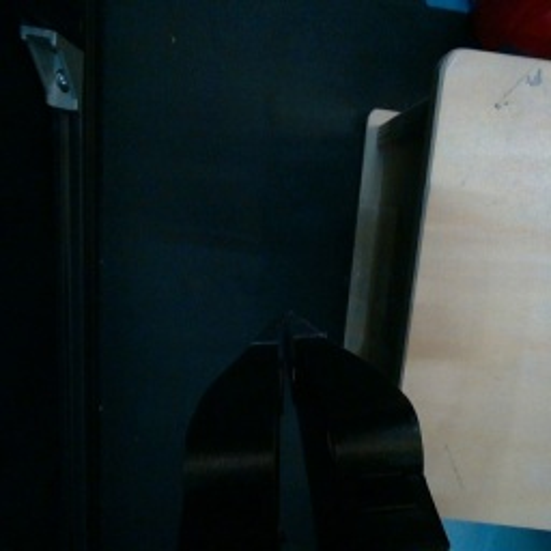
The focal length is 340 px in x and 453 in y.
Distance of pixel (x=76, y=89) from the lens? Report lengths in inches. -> 9.3 in
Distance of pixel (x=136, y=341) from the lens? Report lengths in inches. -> 10.7 in
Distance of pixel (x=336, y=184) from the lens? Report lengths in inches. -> 10.1 in
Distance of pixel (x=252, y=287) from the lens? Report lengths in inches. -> 10.5 in
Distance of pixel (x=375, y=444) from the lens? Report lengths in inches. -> 2.8 in
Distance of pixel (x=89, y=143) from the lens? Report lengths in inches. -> 9.8 in
